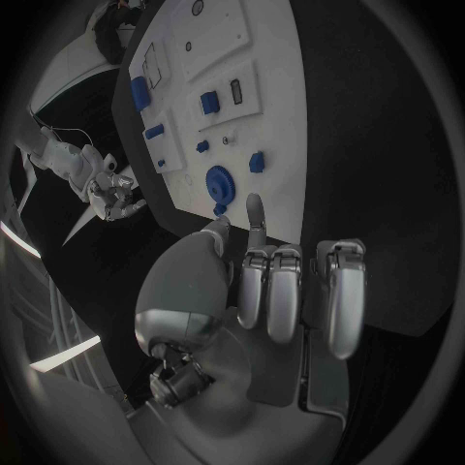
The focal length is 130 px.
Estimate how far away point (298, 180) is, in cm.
14.9
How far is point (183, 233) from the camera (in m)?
0.506
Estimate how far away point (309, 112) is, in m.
0.103
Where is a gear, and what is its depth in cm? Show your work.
Position in the image: (221, 181)
Opposite edges: (208, 192), (233, 180)
Span in the image = √((233 − 208)² + (192 − 180)²) = 28 px
Physical span ≈ 4.8 cm
Distance = focal length × physical span ÷ span in the image = 130 × 4.8 ÷ 28 = 22.3 cm
